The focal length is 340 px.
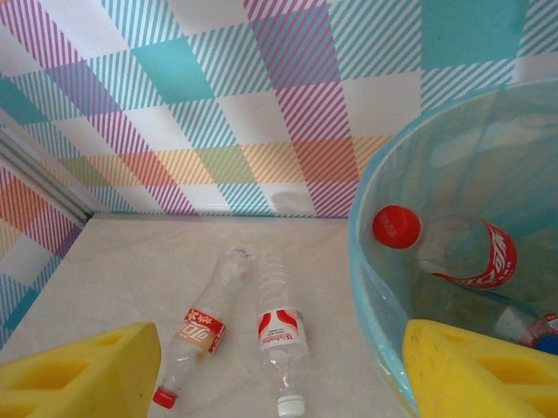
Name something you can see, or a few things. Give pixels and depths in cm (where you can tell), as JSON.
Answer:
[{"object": "red-capped bottle", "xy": [452, 247]}, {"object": "bin", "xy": [375, 288], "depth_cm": 18.5}]

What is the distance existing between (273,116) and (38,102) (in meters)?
0.414

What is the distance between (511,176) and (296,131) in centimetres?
27.6

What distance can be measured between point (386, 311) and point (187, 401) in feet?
1.361

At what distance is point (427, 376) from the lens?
8.0 centimetres

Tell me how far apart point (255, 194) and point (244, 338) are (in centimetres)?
24.9

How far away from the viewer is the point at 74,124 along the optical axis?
0.598 m

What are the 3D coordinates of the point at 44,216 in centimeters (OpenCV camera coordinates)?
(-53.2, 1.4, 78.5)

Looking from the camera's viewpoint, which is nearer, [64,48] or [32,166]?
[64,48]

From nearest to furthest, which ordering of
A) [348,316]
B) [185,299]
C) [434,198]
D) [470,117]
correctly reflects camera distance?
[470,117] < [434,198] < [348,316] < [185,299]

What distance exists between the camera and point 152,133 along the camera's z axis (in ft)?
1.859

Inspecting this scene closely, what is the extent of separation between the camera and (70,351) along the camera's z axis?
7.3cm

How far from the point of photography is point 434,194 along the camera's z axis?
0.292 m

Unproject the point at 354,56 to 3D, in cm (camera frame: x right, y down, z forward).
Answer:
(8.8, -17.0, 37.6)

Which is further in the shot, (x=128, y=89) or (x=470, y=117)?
(x=128, y=89)

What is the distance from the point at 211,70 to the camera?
438 mm

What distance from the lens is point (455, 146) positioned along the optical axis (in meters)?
0.271

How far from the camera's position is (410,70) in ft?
1.224
